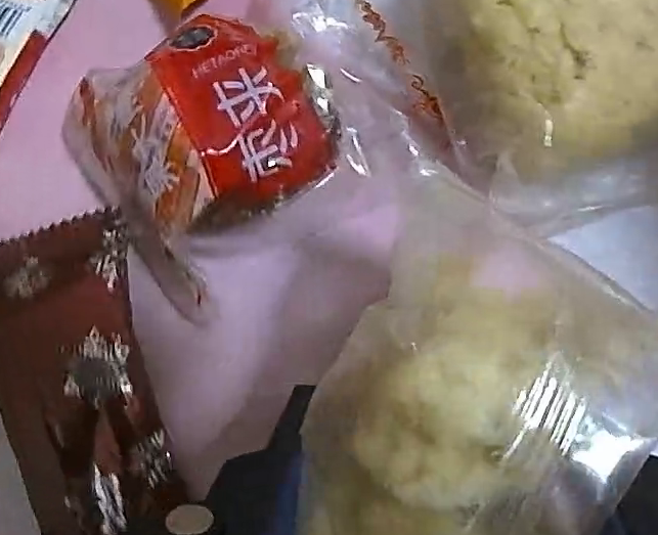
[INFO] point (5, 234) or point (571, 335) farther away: point (5, 234)
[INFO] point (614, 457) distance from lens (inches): 3
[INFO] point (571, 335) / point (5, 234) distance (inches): 5
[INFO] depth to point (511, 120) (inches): 5
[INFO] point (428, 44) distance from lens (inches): 6
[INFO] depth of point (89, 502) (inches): 5
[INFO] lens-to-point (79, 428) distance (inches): 5
